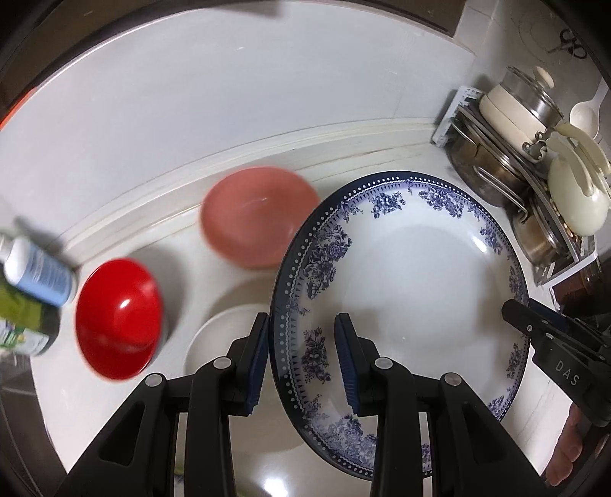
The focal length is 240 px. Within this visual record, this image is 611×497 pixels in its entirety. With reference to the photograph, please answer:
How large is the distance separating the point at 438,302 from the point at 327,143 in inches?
10.08

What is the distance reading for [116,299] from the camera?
19.3 centimetres

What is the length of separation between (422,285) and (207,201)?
0.217 metres

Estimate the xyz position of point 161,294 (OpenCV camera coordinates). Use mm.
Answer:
(-161, 40, 232)

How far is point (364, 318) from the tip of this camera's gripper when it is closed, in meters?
0.038

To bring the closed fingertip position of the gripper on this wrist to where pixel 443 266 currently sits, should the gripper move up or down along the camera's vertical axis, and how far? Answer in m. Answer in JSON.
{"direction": "up", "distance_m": 0.030}

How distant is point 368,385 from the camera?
2.79 inches

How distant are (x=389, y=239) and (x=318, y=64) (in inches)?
8.37

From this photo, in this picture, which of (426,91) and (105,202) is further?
(426,91)

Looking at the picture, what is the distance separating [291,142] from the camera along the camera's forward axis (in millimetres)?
283

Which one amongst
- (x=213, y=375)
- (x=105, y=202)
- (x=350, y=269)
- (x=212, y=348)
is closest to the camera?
(x=213, y=375)

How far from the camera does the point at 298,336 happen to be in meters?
0.112

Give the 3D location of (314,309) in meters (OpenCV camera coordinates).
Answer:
(0.006, 0.025, 0.119)

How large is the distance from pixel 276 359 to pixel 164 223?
0.255m

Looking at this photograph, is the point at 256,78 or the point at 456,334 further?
the point at 256,78

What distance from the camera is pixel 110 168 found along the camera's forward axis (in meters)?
0.177

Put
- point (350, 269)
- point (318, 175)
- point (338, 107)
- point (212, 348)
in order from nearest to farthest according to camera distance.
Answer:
point (350, 269), point (212, 348), point (338, 107), point (318, 175)

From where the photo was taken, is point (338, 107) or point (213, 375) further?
point (338, 107)

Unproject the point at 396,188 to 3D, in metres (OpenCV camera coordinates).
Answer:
(0.064, -0.049, 0.147)

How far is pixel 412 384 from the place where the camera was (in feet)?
0.208

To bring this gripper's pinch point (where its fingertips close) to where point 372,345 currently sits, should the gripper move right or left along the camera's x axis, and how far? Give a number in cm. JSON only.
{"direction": "right", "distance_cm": 2.9}

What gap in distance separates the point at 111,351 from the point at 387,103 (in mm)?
486

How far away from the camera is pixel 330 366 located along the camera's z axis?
0.112 meters

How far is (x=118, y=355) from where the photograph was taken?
6.78 inches

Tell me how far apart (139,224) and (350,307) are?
0.280 metres

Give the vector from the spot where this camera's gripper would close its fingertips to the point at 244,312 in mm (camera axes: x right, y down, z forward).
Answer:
(-47, 9, 56)

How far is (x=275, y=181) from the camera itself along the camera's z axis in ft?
0.850
